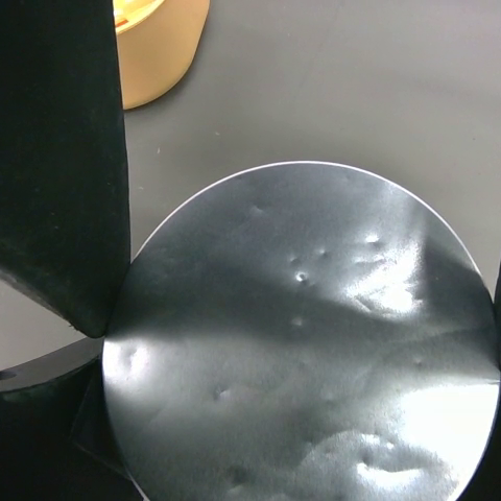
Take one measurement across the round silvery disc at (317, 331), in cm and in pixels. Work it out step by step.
Actual size ≈ 8.0 cm
Opposite edges: (109, 331), (495, 331)
Size in pixels = 495 - 109 = 386 px
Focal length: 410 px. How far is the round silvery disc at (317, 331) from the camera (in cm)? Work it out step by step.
Distance from the camera = focal length · actual size / size in pixels = 410 · 8.0 / 386 = 8.5 cm
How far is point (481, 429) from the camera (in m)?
0.071
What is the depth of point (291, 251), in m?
0.088
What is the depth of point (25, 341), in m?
0.149
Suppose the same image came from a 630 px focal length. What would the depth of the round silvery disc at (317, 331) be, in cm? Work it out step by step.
Distance from the camera = focal length · actual size / size in pixels = 630 · 8.0 / 386 = 13.1 cm
